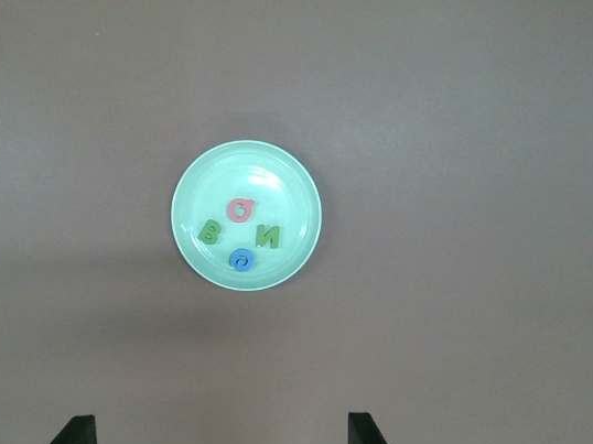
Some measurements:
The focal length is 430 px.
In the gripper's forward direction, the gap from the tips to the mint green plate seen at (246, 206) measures 42.9cm.
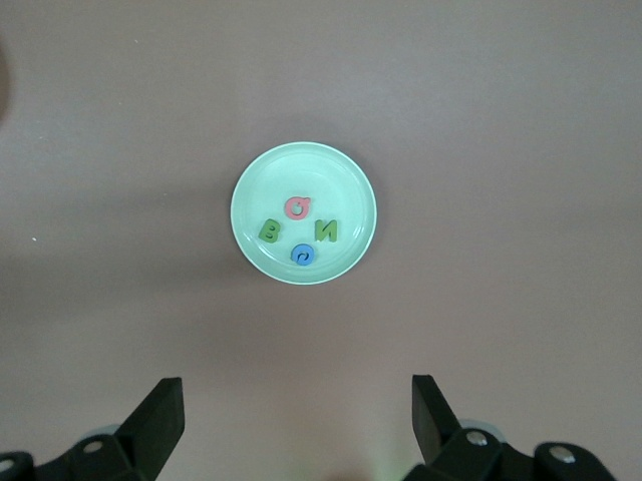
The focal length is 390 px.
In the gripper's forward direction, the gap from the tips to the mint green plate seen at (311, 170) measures 38.3cm.
